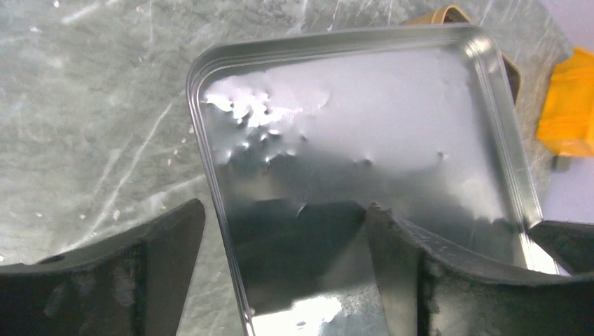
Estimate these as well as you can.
What is the distance between the camera and point (511,29)? 18.5 inches
What is the distance between the camera and point (29,241)? 7.6 inches
What is the distance between the camera and point (279,142)? 5.6 inches
What is the distance between the camera and point (535,112)? 21.5 inches
What is the distance between the camera and point (295,266)? 5.5 inches
What is the distance between the camera and point (249,322)? 5.3 inches
Where along the depth axis is point (78,61), counting from the camera? 7.7 inches
